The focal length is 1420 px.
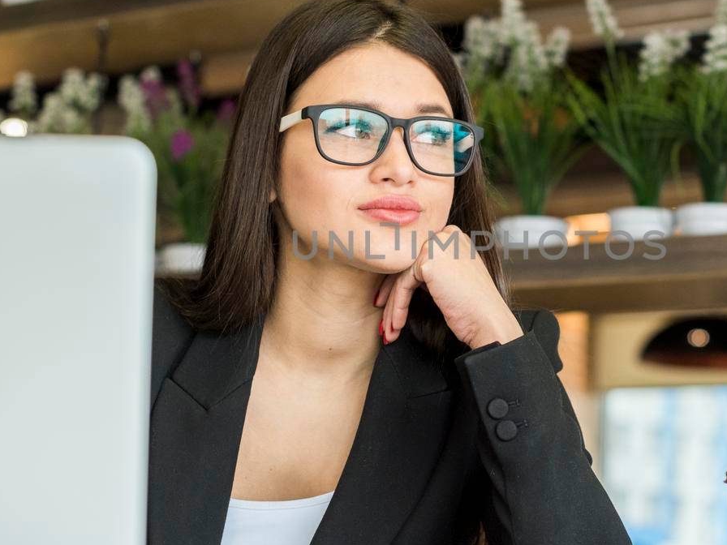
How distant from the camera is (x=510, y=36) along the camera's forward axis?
123 inches

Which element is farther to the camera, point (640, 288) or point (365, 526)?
point (640, 288)

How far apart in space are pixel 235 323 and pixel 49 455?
2.94 ft

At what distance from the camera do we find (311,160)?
1658mm

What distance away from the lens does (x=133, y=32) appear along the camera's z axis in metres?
3.85

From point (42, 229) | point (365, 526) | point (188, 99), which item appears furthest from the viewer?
point (188, 99)

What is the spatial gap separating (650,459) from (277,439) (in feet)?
30.1

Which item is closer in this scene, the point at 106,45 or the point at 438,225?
the point at 438,225

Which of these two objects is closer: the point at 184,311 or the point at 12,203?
the point at 12,203

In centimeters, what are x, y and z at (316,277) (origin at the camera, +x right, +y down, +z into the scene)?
(-6, 1, 170)

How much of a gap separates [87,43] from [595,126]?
152cm

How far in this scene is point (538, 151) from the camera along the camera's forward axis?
3.19 meters

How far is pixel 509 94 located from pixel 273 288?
152cm

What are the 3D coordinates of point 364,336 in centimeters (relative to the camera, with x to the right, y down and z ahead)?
(0, 8, 171)

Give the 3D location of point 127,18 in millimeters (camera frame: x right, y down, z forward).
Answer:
(-610, -661, 3726)

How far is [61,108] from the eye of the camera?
382 cm

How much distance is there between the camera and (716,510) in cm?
1024

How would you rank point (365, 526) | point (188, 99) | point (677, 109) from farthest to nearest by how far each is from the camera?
point (188, 99), point (677, 109), point (365, 526)

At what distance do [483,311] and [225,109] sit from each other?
2.21m

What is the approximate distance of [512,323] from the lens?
1.46 metres

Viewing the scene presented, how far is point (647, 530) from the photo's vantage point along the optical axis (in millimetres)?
10488

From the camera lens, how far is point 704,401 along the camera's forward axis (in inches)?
406

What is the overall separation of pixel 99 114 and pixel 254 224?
7.40 feet
